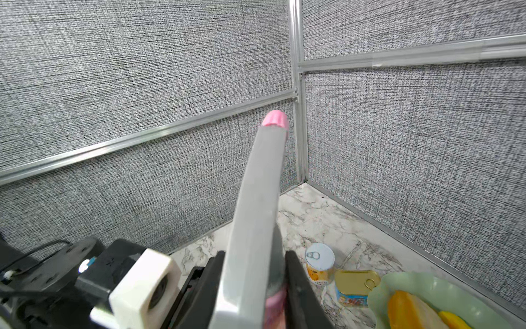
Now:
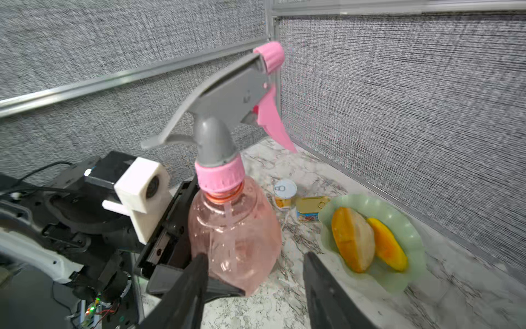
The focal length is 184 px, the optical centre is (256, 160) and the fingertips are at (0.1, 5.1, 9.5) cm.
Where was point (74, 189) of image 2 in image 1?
[55, 290]
